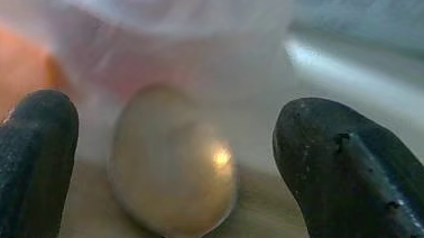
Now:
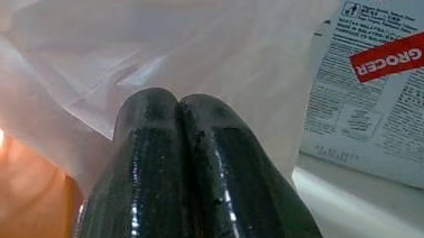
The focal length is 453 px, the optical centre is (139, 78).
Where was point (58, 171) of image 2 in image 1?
[39, 52]
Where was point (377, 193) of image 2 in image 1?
[378, 62]
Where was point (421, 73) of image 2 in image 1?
out of view
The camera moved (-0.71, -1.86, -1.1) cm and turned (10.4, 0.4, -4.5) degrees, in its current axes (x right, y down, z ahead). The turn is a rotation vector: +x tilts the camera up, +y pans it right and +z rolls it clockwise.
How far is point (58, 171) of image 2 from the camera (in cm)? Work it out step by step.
In image 1: (39, 52)
Lens distortion: small
Corrected for the turn = (39, 52) rotated by (-10.4, -0.4, 4.5) degrees = (34, 127)
Parallax in y = 127 - 171 = -44 px
Pixels from centre = 127 - 78 = 49 px
Depth = (focal length * move down - pixels from centre * move ahead) / parallax = (453 * (-1.86) - 49 * (-1.1)) / (-44) = (-842.58 - (-53.9)) / (-44) = -788.68 / (-44) = 17.9 cm
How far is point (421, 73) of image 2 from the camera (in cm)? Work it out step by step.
In image 1: out of view, so can't triangulate
Depth ~ 22.3 cm
